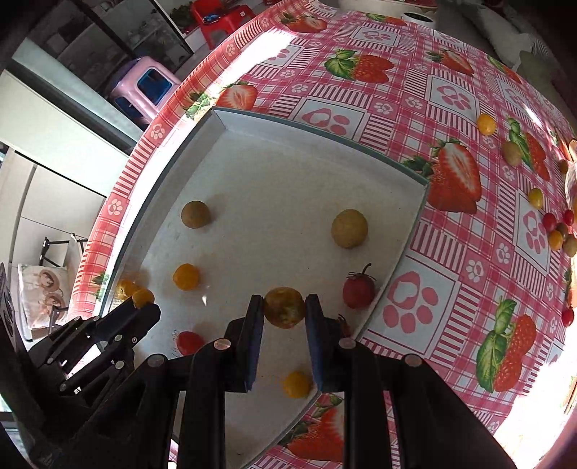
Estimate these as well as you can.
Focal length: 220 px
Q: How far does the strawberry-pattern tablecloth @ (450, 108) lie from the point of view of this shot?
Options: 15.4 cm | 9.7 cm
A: 15.4 cm
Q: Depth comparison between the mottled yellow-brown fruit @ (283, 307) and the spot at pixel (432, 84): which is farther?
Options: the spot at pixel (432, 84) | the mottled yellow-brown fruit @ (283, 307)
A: the spot at pixel (432, 84)
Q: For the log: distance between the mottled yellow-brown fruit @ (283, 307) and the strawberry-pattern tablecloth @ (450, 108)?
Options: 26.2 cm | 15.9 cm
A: 26.2 cm
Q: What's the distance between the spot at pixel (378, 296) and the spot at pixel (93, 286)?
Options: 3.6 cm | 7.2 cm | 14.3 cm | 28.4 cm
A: 28.4 cm
